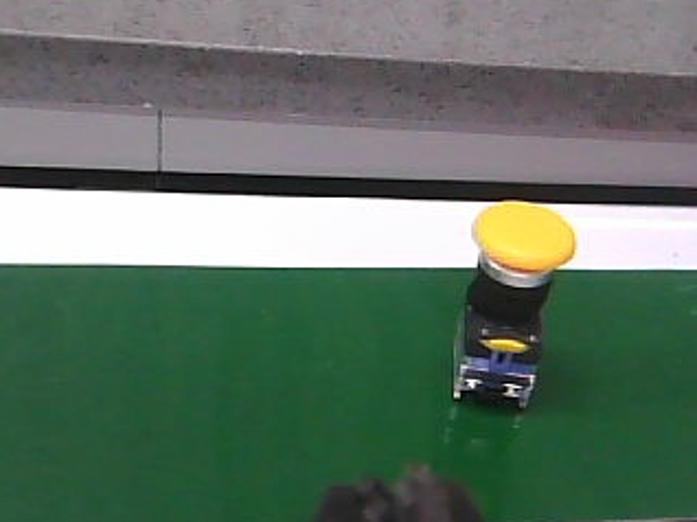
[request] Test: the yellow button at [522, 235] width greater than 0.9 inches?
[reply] yes
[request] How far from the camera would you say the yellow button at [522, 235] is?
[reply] approximately 38 centimeters
